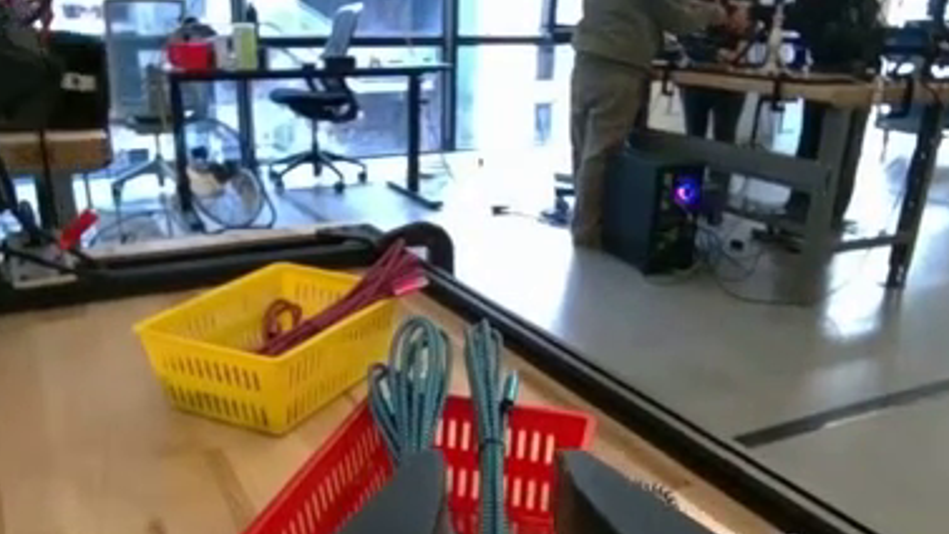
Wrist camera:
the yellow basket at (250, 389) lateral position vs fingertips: left 119 mm
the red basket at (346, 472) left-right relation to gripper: left
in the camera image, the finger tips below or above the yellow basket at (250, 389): below
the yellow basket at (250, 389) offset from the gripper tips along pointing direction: 337 mm
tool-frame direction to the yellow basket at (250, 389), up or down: down
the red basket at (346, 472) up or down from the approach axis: down
